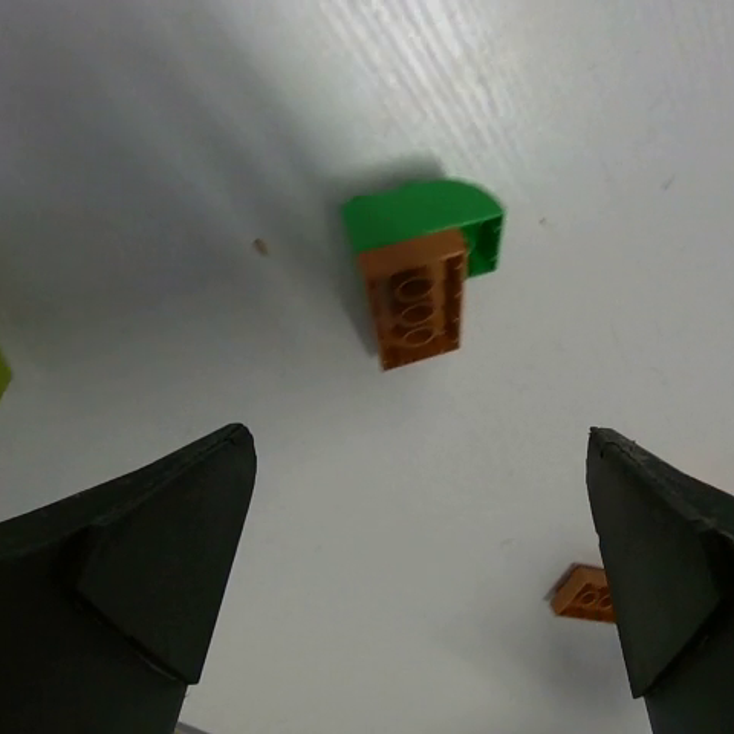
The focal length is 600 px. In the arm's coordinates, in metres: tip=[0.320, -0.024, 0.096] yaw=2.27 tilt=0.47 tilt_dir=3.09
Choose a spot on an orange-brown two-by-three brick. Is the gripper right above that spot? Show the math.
Orange-brown two-by-three brick: pixel (415, 276)
Going straight down, the gripper lands at: (351, 303)
Gap right in the picture ≈ 0.014 m
Gap up in the picture ≈ 0.023 m
Picture right, in the arm's axes = (cos(yaw), sin(yaw)) = (cos(2.27), sin(2.27)) = (-0.644, 0.765)
Picture up, in the arm's axes = (-sin(yaw), cos(yaw)) = (-0.765, -0.644)
Move = gap right * picture right + gap up * picture up = 0.014 * (-0.644, 0.765) + 0.023 * (-0.765, -0.644) = (-0.027, -0.004) m
Goal = tip + move = (0.320, -0.024) + (-0.027, -0.004) = (0.293, -0.028) m
Distance to move = sqrt((-0.027)^2 + (-0.004)^2) = 0.027 m
Lined up (within 0.02 m)? 0.027 >= 0.02, so no
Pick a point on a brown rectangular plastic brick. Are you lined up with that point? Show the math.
Brown rectangular plastic brick: pixel (581, 597)
Going straight down, the gripper lands at: (351, 303)
Gap right in the picture ≈ 0.116 m
Gap up in the picture ≈ -0.198 m
Picture right, in the arm's axes = (cos(yaw), sin(yaw)) = (cos(2.27), sin(2.27)) = (-0.644, 0.765)
Picture up, in the arm's axes = (-sin(yaw), cos(yaw)) = (-0.765, -0.644)
Move = gap right * picture right + gap up * picture up = 0.116 * (-0.644, 0.765) + (-0.198) * (-0.765, -0.644) = (0.077, 0.216) m
Goal = tip + move = (0.320, -0.024) + (0.077, 0.216) = (0.397, 0.192) m
Distance to move = sqrt(0.077^2 + 0.216^2) = 0.229 m
Lined up (within 0.02 m)? 0.229 >= 0.02, so no
